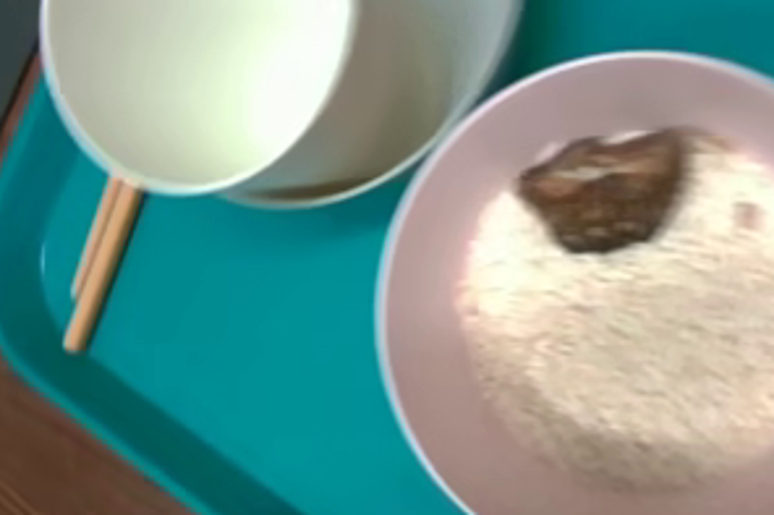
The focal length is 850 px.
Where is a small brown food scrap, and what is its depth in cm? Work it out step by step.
Location: (602, 186)
Endpoints: (525, 203), (681, 185)
Size in the image = √((681 - 525)² + (203 - 185)²) = 157 px
True size ≈ 4.0 cm
Depth = focal length × true size / size in the image = 850 × 4.0 / 157 = 21.7 cm
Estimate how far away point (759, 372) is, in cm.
21.6
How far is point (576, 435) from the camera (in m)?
0.228
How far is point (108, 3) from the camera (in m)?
0.182
